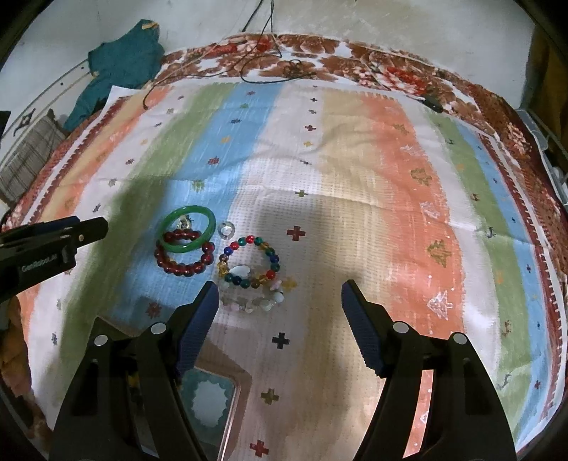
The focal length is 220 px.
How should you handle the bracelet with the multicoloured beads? Grip it gently and lift it slowly so the string doesn't snap or snag on the other pieces.
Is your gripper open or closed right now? My gripper is open, with a wide gap between its two black fingers.
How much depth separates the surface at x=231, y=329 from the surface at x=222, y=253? 1.6 in
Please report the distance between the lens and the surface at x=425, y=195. 10.8 in
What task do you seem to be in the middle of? Probably sorting or picking up jewelry
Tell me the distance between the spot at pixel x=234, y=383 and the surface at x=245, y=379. 2.5 in
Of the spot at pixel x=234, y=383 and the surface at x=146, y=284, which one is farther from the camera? The surface at x=146, y=284
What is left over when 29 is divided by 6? The remainder is 5, since 6 times 4 is 24.
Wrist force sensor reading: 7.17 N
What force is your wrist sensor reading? 7.17 N
